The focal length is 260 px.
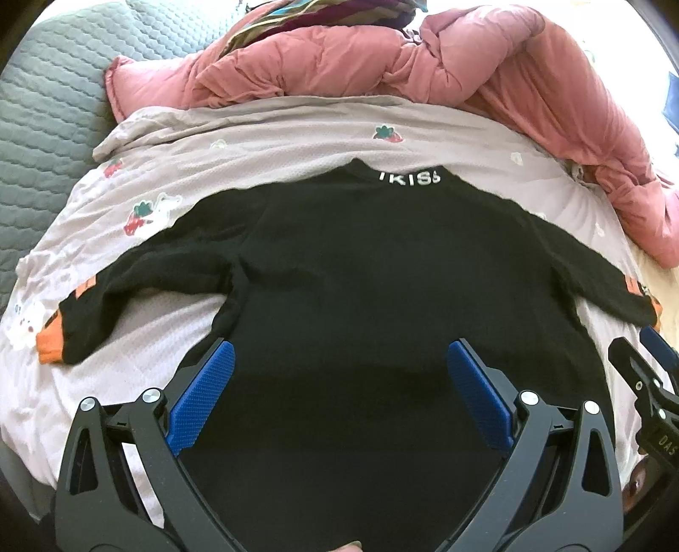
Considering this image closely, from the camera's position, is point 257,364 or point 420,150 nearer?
point 257,364

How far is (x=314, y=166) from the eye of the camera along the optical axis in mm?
350

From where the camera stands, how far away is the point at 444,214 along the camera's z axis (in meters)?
0.299

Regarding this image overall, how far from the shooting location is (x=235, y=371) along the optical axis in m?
0.166

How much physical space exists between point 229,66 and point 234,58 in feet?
0.084

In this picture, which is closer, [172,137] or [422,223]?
[422,223]

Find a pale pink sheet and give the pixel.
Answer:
(276, 140)

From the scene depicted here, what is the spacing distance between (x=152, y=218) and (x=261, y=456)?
1.083 ft

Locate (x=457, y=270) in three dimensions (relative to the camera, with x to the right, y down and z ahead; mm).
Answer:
(121, -1, 248)

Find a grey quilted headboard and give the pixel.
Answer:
[47, 106]

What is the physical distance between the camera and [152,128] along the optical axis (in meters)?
0.414

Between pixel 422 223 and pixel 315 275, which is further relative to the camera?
pixel 422 223

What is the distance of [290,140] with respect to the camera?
1.321 ft

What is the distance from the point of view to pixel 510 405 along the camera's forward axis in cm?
6.2

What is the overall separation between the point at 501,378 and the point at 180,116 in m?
0.674

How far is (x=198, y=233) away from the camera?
266mm

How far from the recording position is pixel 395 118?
0.455 meters

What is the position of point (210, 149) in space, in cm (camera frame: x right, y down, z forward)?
(-22.9, -21.8, 39.4)

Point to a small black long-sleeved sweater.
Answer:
(361, 276)

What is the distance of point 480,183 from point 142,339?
483 mm
